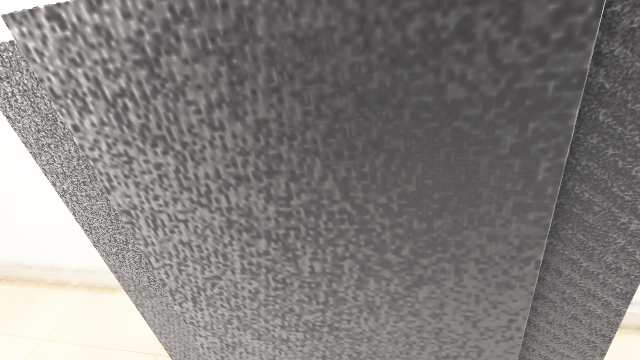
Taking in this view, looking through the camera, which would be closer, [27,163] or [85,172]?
[85,172]

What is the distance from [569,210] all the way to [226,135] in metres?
0.292

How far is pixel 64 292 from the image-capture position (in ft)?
5.779

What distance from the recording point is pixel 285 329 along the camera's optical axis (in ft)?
1.432

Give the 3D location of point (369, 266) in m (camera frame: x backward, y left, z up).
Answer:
(-0.342, -0.049, -0.086)

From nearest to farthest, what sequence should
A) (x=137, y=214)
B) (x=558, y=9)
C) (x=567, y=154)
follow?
(x=558, y=9), (x=567, y=154), (x=137, y=214)

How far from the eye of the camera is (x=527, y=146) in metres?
0.243

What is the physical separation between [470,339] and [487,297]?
0.071 meters

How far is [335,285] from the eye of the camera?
0.369 metres

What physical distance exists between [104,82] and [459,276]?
0.357 m

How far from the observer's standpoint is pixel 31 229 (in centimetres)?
164.6

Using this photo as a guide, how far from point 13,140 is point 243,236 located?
4.879 feet

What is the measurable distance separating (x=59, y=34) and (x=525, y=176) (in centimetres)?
37.5

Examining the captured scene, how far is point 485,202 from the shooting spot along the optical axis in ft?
0.900

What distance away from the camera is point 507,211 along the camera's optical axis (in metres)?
0.275

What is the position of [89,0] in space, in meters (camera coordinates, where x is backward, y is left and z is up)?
(-0.252, 0.168, 0.131)

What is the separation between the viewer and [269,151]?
29.2 centimetres

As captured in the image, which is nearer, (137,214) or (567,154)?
(567,154)

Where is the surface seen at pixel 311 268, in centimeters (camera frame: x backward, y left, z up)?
(-36.2, 0.9, -9.3)

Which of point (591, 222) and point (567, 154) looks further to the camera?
point (591, 222)

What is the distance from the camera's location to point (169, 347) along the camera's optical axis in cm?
57.8

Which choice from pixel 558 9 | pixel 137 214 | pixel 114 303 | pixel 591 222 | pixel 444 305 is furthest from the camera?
pixel 114 303

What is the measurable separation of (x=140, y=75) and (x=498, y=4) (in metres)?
0.260
